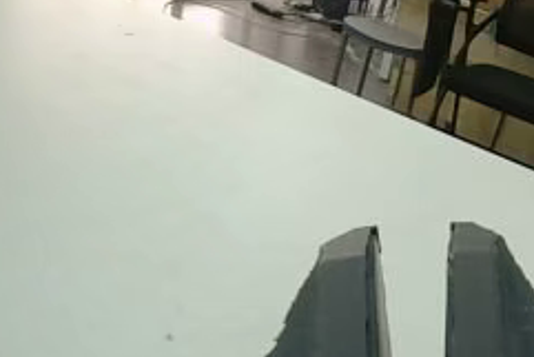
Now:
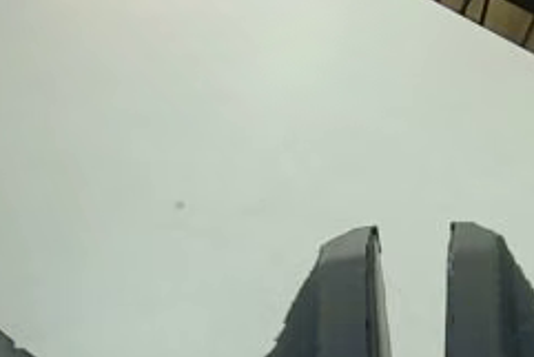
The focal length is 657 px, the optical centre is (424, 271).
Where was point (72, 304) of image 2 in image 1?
out of view
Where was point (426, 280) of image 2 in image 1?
out of view
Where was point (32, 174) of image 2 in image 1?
[15, 316]
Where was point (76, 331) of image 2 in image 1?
out of view
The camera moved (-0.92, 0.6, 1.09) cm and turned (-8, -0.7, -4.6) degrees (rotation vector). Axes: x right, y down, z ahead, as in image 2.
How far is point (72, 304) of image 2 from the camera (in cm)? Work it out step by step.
Match in image 1: out of view, so can't triangulate
Depth by eye ≈ 22.5 cm
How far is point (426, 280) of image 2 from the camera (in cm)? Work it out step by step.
Match in image 1: out of view, so can't triangulate
Depth by eye ≈ 30.3 cm
